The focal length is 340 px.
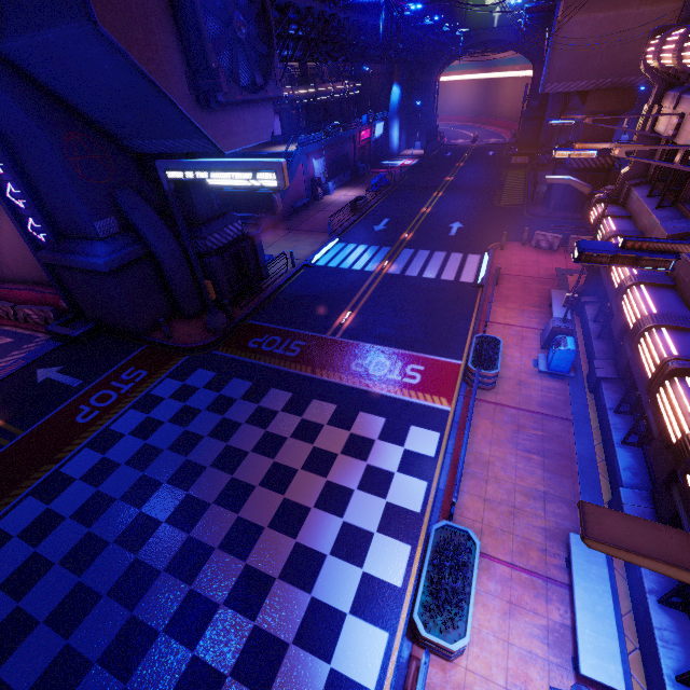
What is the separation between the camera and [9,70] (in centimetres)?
1097

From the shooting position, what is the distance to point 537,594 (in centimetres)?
738

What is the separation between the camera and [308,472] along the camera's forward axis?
406 inches

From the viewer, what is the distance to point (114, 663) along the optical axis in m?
7.14

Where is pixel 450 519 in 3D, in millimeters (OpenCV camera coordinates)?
(2483, 4112, 8148)

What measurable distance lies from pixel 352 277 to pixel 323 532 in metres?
14.5

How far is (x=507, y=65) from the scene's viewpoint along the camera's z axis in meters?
60.5

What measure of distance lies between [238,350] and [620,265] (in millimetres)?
14361

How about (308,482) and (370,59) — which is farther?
(370,59)

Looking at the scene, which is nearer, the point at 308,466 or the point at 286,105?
the point at 308,466

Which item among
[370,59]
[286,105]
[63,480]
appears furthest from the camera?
[286,105]

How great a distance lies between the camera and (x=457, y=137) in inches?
2384

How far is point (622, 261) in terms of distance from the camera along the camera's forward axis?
3.01 meters

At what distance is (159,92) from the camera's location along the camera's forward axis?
1072 cm

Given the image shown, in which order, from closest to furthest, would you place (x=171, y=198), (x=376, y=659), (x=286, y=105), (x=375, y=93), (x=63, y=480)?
(x=376, y=659), (x=63, y=480), (x=171, y=198), (x=286, y=105), (x=375, y=93)

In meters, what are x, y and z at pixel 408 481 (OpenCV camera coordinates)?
(1.80, 3.90, 9.87)

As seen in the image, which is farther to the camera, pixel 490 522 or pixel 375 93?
pixel 375 93

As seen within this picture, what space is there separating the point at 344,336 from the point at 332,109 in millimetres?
44197

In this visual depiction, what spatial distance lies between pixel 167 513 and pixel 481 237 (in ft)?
77.0

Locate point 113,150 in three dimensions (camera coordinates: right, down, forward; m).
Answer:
(-9.55, -8.04, 14.25)

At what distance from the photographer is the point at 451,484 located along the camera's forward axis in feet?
31.1

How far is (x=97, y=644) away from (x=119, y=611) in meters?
0.59

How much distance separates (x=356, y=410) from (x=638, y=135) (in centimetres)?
1321
